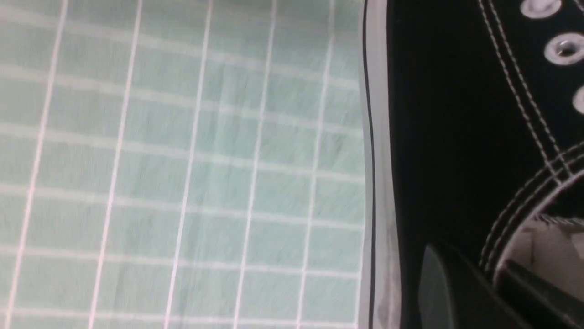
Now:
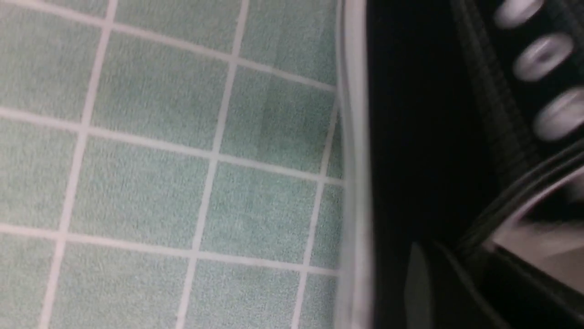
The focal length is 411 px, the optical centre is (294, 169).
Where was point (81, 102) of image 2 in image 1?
[115, 132]
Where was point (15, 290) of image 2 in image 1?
[82, 239]
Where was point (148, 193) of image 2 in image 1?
[155, 182]
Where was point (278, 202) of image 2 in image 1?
[233, 185]
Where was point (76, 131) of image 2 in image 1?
[113, 148]
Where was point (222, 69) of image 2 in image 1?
[195, 107]
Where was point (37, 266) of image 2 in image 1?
[94, 225]
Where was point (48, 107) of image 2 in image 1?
[97, 135]
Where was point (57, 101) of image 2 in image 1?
[102, 132]
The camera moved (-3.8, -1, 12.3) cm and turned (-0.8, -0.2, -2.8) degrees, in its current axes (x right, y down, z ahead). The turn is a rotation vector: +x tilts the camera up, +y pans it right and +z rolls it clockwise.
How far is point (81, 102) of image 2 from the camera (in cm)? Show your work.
Same point in image 1: (115, 132)
Lens distortion: small
Corrected for the turn = (115, 132) rotated by (0.8, 0.2, 2.8) degrees = (119, 118)
Shift in x = 119 - 81 = 38 px
Pixels from centre = 119 - 294 = -175 px
Depth = (focal length * move right - pixels from centre * move ahead) / shift = (411 * (-3.8) - (-175) * 12.3) / 38 = (-1561.8 - (-2152.5)) / 38 = 590.7 / 38 = 15.5 cm
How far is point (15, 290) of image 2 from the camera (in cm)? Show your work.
Same point in image 1: (82, 239)
Lens distortion: small
Corrected for the turn = (82, 239) rotated by (0.8, 0.2, 2.8) degrees = (81, 223)
Shift in y = 223 - 290 = -67 px
Pixels from centre = 223 - 169 = 54 px
Depth = (focal length * move down - pixels from centre * move ahead) / shift = (411 * (-1) - 54 * 12.3) / (-67) = (-411 - 664.2) / (-67) = -1075.2 / (-67) = 16.0 cm
